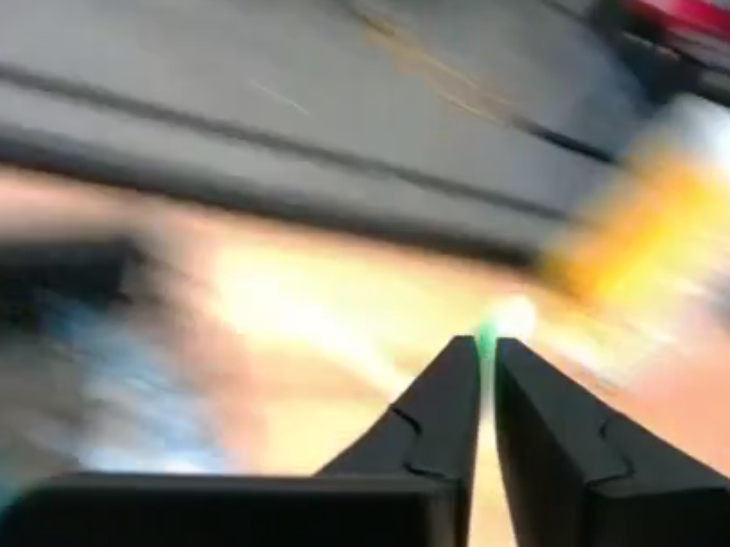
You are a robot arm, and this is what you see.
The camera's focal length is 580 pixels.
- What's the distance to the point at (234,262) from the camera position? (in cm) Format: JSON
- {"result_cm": 39.2}
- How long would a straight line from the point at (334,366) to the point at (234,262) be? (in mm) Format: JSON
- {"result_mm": 96}
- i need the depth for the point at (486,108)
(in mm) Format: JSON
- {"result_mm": 2715}
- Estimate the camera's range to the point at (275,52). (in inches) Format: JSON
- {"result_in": 90.2}
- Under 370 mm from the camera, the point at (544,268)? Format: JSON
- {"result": false}
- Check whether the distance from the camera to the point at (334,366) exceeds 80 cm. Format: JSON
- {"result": false}
